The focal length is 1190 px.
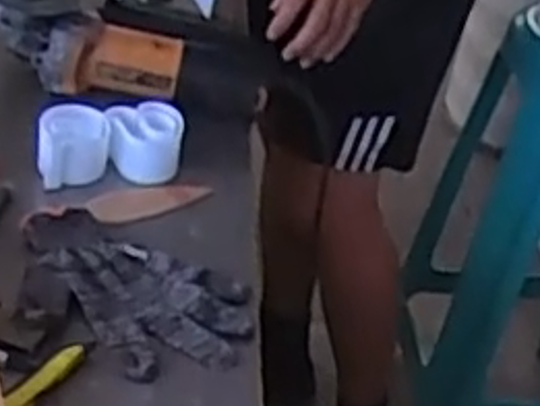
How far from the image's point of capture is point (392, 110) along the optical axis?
150.8 cm

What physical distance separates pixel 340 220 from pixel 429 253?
537 mm

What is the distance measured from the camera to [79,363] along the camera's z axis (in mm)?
780

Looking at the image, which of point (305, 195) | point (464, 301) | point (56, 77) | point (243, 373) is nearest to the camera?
point (243, 373)

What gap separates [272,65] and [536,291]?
1050mm

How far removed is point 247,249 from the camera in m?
0.95

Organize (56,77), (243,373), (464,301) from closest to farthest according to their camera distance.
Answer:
(243,373) < (56,77) < (464,301)

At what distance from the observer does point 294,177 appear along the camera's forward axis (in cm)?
143.3

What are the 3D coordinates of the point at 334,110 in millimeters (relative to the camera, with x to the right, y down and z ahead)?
(72, -104, 1386)

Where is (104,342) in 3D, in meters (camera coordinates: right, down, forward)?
(-0.113, 0.096, 0.807)

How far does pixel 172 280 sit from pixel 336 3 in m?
0.46

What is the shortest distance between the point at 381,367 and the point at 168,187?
0.83 metres

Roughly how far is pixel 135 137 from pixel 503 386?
4.461 ft

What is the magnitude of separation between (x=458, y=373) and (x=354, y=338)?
0.656ft

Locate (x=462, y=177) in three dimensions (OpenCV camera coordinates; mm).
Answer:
(332, -43, 2119)

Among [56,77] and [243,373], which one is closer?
[243,373]

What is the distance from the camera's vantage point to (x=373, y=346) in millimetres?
1730

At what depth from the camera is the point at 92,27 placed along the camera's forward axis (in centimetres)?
107.6

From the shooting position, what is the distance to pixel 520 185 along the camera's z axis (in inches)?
66.93

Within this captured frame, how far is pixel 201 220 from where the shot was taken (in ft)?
3.19

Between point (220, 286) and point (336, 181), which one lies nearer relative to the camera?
point (220, 286)

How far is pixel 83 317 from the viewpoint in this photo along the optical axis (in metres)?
0.82
